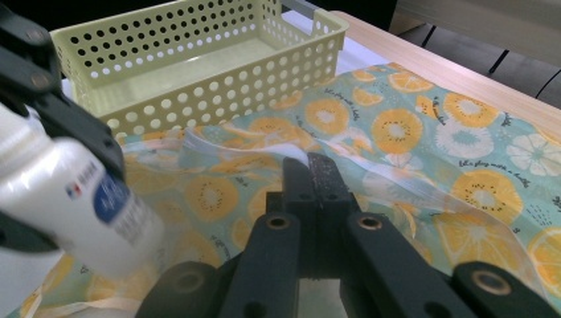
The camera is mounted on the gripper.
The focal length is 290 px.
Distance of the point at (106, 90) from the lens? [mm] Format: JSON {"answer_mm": 395}
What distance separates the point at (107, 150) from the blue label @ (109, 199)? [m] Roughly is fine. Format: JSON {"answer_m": 0.02}
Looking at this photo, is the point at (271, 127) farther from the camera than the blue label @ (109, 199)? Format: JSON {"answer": true}
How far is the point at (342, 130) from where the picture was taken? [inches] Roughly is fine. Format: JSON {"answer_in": 12}
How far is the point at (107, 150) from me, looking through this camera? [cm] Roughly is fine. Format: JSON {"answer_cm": 9}
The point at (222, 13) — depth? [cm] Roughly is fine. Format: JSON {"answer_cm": 43}
